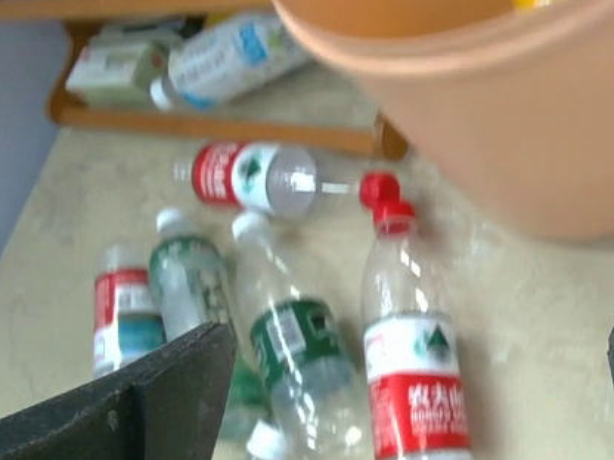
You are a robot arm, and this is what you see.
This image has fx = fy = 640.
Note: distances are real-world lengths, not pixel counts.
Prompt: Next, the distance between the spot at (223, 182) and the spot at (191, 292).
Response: 9.9 cm

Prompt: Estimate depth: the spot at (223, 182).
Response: 56.8 cm

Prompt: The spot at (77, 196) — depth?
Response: 79.2 cm

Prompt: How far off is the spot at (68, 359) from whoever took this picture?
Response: 68.8 cm

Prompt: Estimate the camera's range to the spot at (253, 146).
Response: 56.4 cm

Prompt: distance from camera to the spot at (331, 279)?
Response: 53.9 cm

